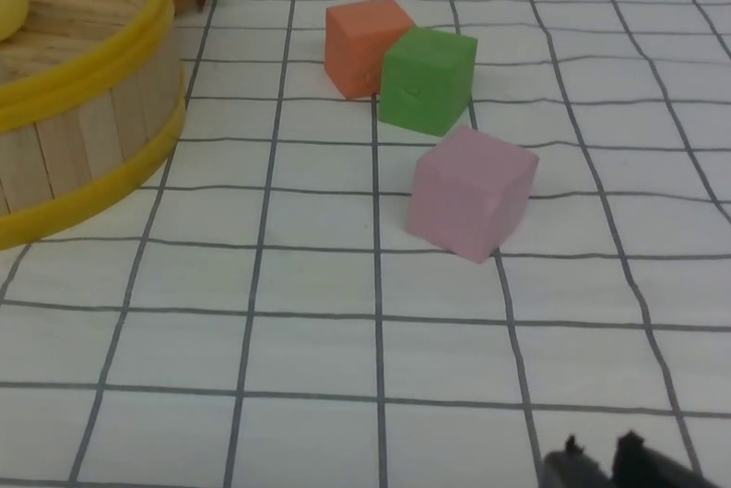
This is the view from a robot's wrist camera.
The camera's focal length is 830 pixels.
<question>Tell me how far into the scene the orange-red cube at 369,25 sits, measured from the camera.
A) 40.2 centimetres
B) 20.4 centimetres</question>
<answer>A) 40.2 centimetres</answer>
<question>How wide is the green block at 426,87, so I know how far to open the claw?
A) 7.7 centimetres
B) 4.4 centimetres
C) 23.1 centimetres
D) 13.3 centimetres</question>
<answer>B) 4.4 centimetres</answer>
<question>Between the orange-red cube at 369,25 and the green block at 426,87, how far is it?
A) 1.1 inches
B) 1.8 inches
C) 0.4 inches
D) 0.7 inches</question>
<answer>B) 1.8 inches</answer>
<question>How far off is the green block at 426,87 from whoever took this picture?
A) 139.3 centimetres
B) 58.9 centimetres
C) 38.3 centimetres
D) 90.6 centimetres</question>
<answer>C) 38.3 centimetres</answer>
